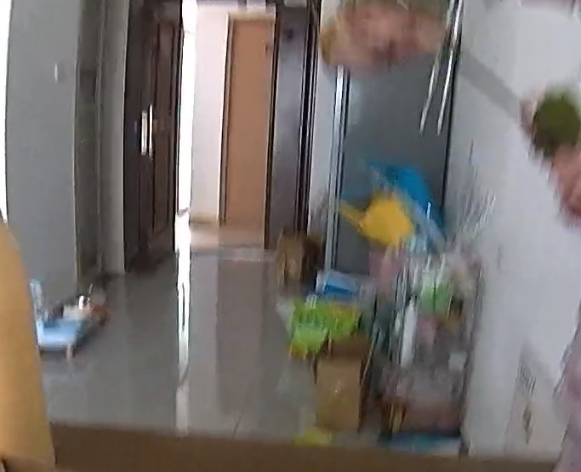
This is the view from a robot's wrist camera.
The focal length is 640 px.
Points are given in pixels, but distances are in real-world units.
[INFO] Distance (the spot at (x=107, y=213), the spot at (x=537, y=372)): 3.32 metres
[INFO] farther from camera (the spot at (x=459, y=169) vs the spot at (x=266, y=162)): the spot at (x=266, y=162)
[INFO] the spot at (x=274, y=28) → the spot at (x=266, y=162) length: 1.10 metres
